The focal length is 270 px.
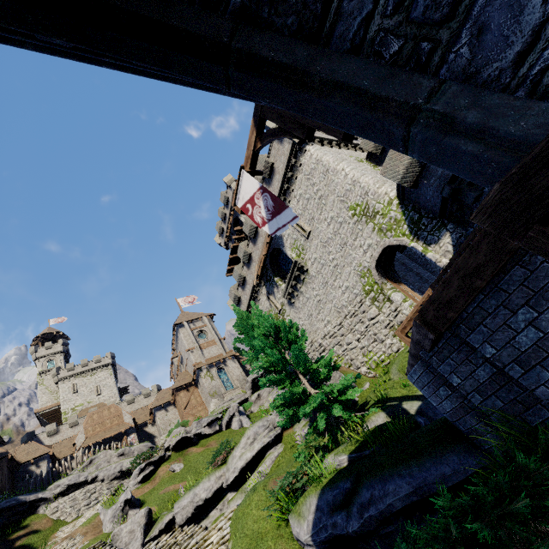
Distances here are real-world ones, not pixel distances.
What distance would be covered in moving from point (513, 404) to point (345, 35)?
523 centimetres

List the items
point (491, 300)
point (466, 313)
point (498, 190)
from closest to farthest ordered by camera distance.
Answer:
point (498, 190)
point (491, 300)
point (466, 313)

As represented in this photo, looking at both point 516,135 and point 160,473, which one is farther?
point 160,473

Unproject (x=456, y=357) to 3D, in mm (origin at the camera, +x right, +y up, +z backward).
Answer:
(3071, -1395, -4625)

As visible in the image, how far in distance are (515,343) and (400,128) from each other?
3.58m

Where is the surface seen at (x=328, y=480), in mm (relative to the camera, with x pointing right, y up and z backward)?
(1453, -5590, -7438)

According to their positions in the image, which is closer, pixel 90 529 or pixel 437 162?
pixel 437 162

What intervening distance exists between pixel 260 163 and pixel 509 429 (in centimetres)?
2313

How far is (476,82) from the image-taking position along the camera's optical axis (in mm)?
1737

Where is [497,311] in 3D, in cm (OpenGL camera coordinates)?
(311, -52, -383)

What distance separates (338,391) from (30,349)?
80.2 m

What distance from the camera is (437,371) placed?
5.31 metres

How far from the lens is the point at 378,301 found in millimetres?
17375

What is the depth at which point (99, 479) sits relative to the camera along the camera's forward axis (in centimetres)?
2577

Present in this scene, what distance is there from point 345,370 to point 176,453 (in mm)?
17601

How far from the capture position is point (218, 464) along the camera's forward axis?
1606 centimetres

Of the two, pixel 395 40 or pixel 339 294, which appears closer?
pixel 395 40

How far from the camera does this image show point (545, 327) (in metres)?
3.46

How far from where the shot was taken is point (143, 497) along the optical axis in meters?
19.4

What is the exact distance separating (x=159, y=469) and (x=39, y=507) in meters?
11.3

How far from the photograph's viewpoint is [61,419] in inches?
2192

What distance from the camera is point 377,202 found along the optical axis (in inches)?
643

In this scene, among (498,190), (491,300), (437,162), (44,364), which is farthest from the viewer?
(44,364)
